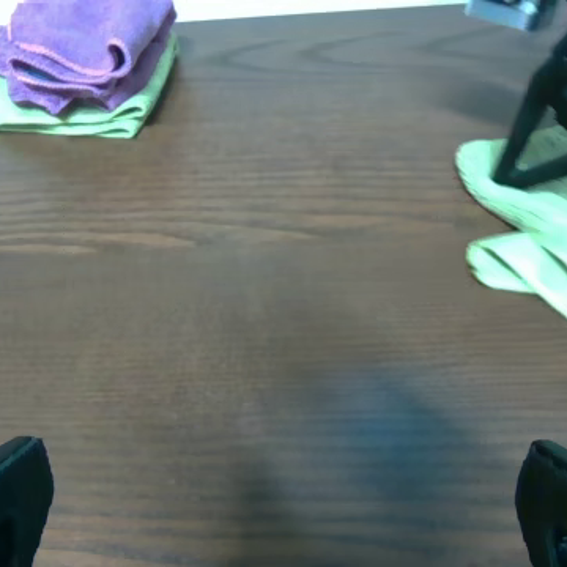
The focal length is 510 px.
Identify the direction, left or right, in which the purple cloth @ 115,48 must move to be horizontally centred in the picture.
(A) left (B) right
B
Would the gripper's fingertips pass the purple cloth @ 115,48 on a forward move of 0.24 meters?
(A) No (B) Yes
A
